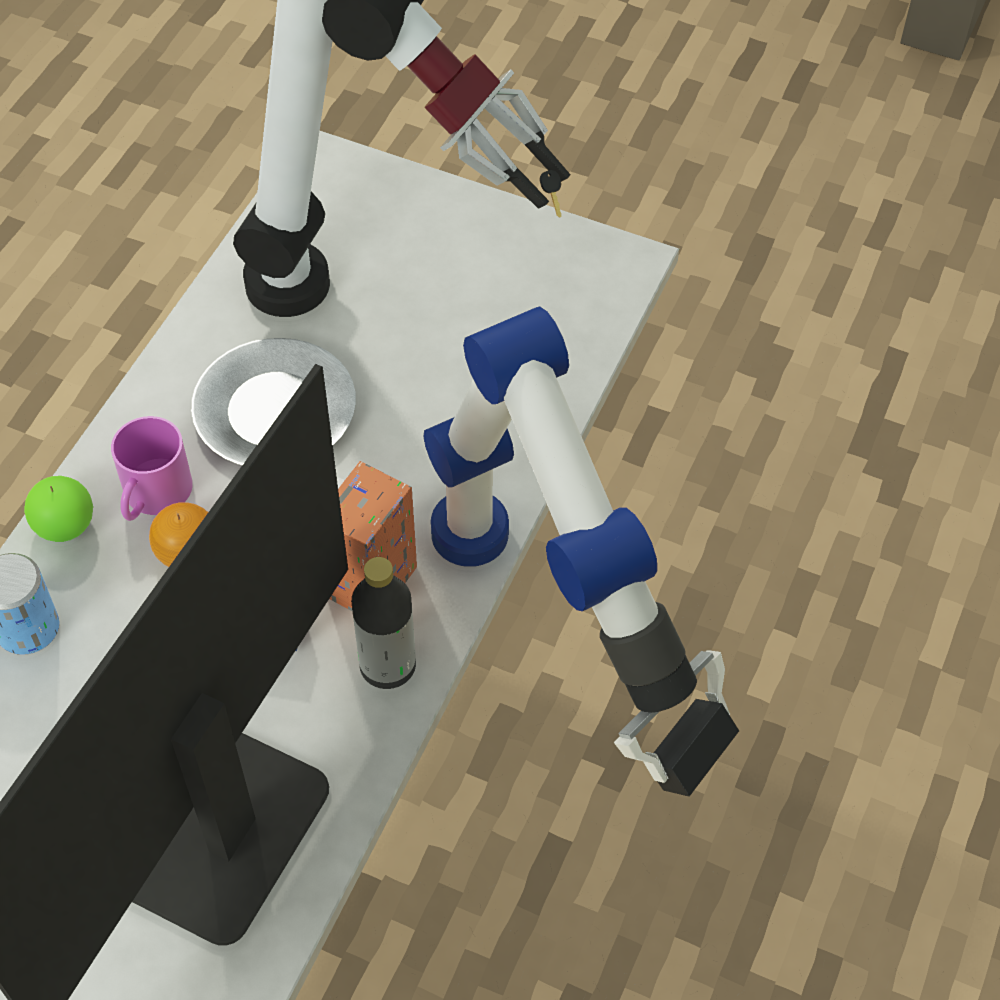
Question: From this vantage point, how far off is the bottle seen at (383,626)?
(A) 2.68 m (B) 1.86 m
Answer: B

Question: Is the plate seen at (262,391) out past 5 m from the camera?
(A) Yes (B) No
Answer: B

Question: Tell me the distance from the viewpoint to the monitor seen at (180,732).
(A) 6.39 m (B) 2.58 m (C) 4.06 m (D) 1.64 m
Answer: D

